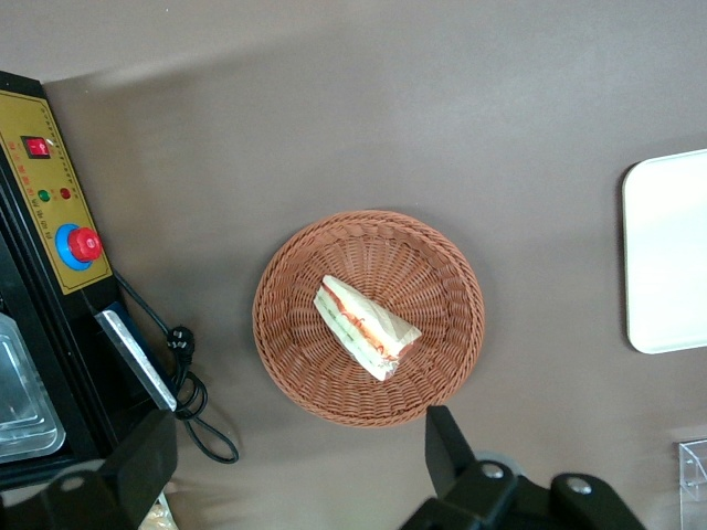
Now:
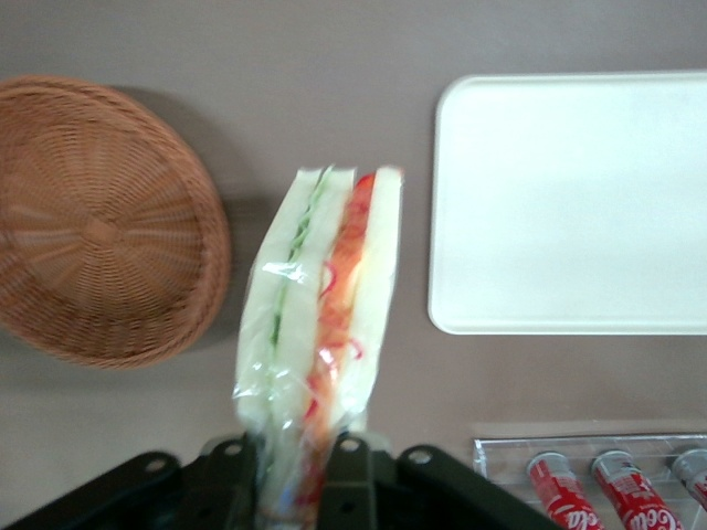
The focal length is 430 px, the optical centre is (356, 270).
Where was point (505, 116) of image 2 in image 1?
[675, 181]
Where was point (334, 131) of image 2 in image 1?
[543, 213]
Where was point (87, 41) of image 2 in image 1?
[358, 178]
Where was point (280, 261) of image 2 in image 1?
out of view
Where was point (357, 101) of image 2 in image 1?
[560, 188]
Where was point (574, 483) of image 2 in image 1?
out of view
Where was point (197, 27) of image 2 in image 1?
[439, 156]
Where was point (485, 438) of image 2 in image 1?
[687, 442]
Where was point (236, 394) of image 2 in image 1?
moved
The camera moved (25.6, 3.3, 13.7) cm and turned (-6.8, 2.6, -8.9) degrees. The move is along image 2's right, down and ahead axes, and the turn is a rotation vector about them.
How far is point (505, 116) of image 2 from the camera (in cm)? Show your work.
Match in image 1: (675, 181)
Lens distortion: small
Without the rotation = (675, 181) rotated by (6.8, -2.6, 8.9) degrees = (667, 180)
Disparity in x = 667 - 505 = 162 px
Pixels from centre = 667 - 356 = 311 px
Depth = (focal length * move right - pixels from centre * move ahead) / disparity = (430 * 25.6 - 311 * 13.7) / 162 = (11008 - 4260.7) / 162 = 6747.3 / 162 = 41.6 cm
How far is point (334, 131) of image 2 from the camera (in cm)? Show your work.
Match in image 1: (543, 213)
Lens distortion: small
Without the rotation = (543, 213) rotated by (6.8, -2.6, 8.9) degrees = (534, 190)
Disparity in x = 534 - 334 = 200 px
Pixels from centre = 534 - 356 = 178 px
Depth = (focal length * move right - pixels from centre * move ahead) / disparity = (430 * 25.6 - 178 * 13.7) / 200 = (11008 - 2438.6) / 200 = 8569.4 / 200 = 42.8 cm
